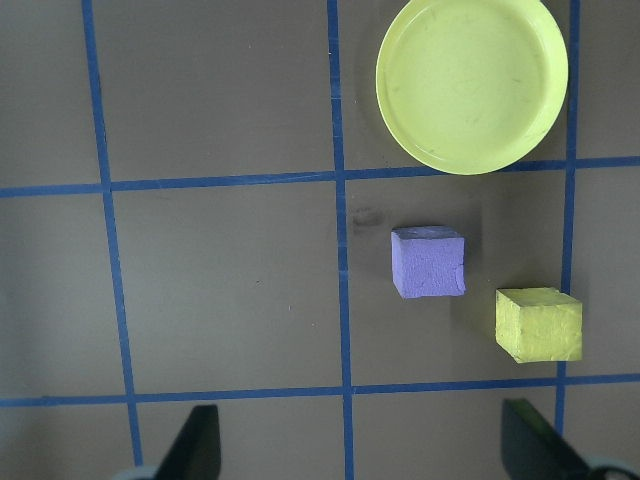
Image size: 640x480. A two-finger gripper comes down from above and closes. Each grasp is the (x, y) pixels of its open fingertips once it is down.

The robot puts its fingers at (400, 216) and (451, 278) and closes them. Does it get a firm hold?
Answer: No

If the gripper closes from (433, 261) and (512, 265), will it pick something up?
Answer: No

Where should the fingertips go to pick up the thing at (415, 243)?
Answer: [[385, 261], [466, 259]]

